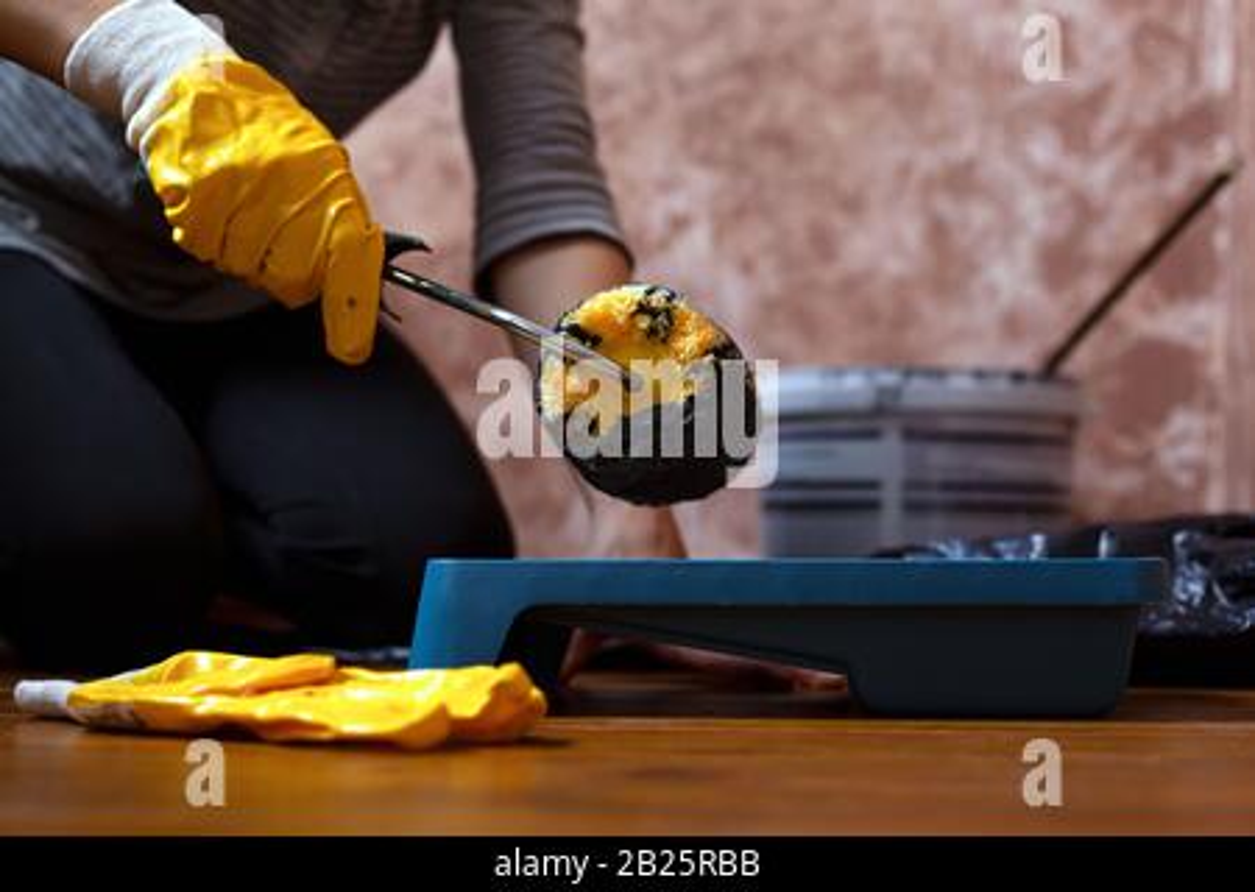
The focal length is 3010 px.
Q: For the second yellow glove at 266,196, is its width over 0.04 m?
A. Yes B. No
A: A
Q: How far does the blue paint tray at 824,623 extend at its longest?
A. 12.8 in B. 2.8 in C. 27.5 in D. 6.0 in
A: A
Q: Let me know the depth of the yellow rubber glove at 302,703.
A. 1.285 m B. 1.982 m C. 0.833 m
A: A
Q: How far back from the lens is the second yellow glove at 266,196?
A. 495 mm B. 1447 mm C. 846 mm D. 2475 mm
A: B
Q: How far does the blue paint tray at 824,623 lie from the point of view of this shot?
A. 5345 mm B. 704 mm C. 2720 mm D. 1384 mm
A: D
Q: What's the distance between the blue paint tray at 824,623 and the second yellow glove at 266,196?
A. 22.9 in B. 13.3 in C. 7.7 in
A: B
